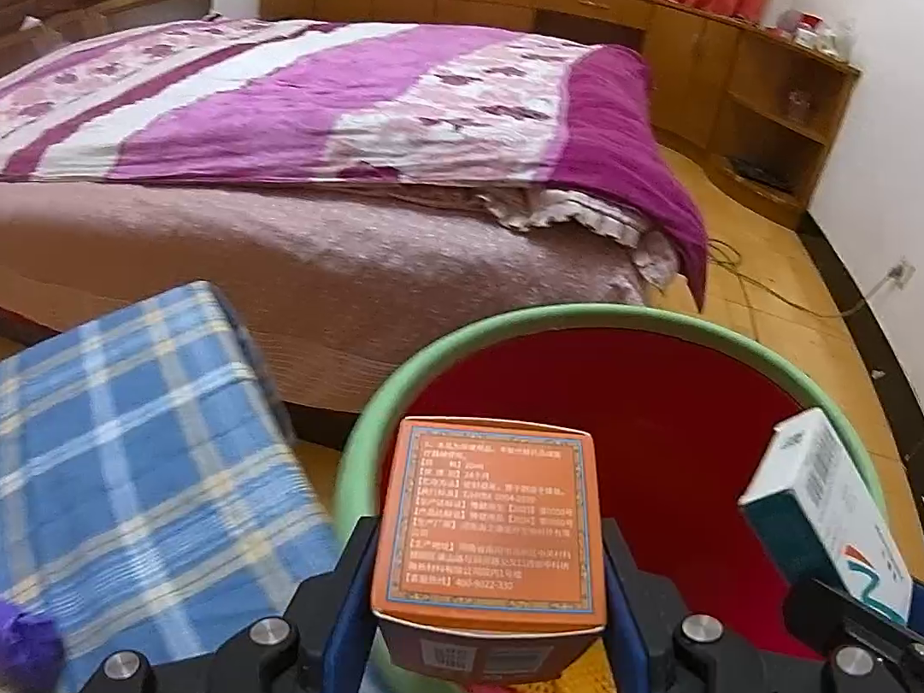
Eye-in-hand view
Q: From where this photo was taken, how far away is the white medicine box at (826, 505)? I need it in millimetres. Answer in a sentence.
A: The depth of the white medicine box at (826, 505) is 130 mm.
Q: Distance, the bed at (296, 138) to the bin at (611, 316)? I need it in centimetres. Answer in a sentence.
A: In the real scene, the bed at (296, 138) and the bin at (611, 316) are separated by 56.0 cm, point to point.
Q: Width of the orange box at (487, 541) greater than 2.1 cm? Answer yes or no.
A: Yes
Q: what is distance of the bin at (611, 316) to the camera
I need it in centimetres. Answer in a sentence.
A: The z-distance from the camera to the bin at (611, 316) is 28.4 cm.
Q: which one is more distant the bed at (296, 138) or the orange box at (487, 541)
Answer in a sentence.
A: Ranking the bed at (296, 138) and the orange box at (487, 541) by depth, the farther comes out as the bed.
